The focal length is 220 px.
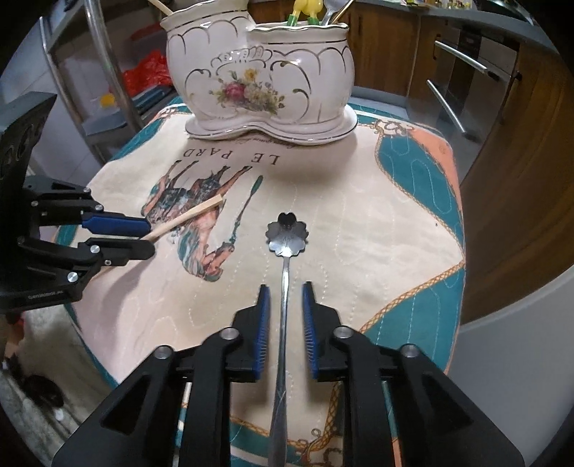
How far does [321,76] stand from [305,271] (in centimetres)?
13.7

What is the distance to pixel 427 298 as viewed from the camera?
0.381 ft

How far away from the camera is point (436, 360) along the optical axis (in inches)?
3.75

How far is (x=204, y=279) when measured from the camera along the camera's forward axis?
0.136 meters

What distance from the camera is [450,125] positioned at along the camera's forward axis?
552mm

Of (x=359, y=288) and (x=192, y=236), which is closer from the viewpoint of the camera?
(x=359, y=288)

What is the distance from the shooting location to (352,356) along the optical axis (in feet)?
0.214

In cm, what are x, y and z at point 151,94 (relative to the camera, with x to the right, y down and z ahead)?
(-36.7, -38.5, 41.8)

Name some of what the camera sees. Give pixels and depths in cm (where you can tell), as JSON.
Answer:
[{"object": "flower-shaped bowl", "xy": [287, 234], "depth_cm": 15.0}, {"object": "small round table", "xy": [412, 215], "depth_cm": 15.0}, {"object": "white floral ceramic utensil holder", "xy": [258, 72], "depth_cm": 13.2}, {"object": "yellow-green utensil", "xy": [305, 11]}, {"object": "wooden stick", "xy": [161, 7]}]

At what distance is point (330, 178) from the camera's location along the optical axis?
0.578 ft

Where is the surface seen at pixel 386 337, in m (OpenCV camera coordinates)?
(0.057, 0.057, 0.108)

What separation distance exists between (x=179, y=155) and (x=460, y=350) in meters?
0.477

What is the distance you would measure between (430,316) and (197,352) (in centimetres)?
12.9

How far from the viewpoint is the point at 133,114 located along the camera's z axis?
0.370m

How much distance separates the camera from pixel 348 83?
5.56 inches

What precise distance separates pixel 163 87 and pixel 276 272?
64.4cm

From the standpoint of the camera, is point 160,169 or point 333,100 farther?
point 160,169
